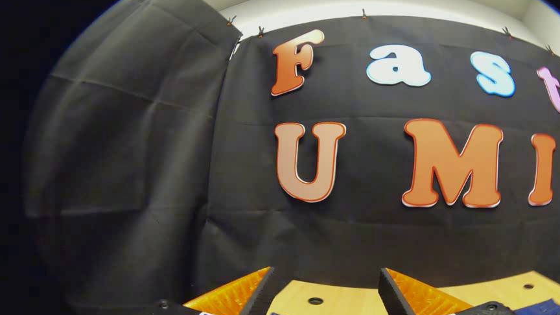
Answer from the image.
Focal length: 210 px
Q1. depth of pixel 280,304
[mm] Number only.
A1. 555

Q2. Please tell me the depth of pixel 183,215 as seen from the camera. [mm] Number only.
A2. 754

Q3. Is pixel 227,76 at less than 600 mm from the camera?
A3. No

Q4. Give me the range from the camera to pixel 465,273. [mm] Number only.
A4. 421

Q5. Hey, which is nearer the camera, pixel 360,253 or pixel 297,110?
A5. pixel 360,253

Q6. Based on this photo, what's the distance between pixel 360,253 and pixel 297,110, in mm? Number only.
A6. 655

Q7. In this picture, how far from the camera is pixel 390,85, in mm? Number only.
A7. 612

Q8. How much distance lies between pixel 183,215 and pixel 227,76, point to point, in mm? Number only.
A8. 760

